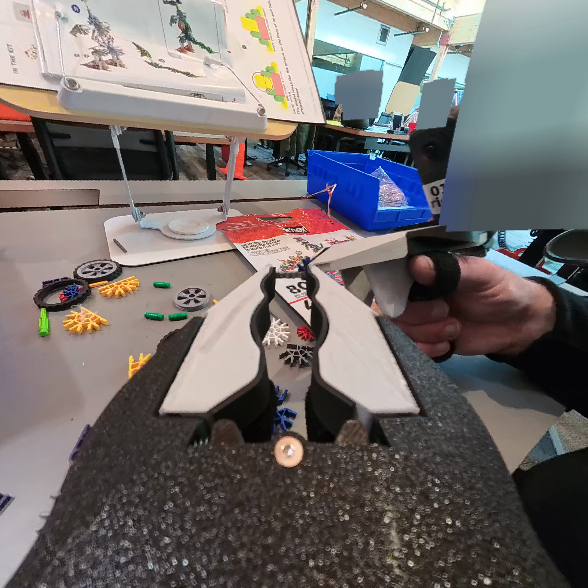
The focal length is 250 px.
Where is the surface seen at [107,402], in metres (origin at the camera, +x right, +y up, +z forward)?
(-0.137, -0.079, 0.180)

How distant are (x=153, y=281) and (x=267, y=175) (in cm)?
392.4

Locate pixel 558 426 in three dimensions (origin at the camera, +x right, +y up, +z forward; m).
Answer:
(1.077, -0.539, 1.006)

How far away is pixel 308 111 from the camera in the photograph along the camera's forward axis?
1.214 feet

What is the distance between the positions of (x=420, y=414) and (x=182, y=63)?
16.35 inches

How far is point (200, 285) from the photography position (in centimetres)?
30.3

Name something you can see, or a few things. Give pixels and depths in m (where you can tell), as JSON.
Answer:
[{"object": "white snowflake connector", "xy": [276, 332]}, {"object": "blue bin", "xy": [366, 187], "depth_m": 0.479}, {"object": "grey snowflake-shaped connector", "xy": [288, 275], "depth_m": 0.151}, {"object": "printed instruction sheet", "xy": [152, 47], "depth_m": 0.281}, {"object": "white stand", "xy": [165, 235], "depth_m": 0.382}, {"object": "worktop", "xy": [38, 397], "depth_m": 0.176}]

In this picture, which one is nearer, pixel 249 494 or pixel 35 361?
pixel 249 494

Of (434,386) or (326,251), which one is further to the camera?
(326,251)

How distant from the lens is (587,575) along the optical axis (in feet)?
0.41

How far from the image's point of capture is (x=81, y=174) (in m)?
1.17

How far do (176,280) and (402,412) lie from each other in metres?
0.30

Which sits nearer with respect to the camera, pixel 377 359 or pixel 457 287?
pixel 377 359

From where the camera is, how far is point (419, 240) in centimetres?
15.6

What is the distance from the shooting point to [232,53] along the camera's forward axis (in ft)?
1.08

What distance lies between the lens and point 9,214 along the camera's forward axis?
1.240ft

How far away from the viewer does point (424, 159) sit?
0.692 feet

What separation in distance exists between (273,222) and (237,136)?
0.17 metres
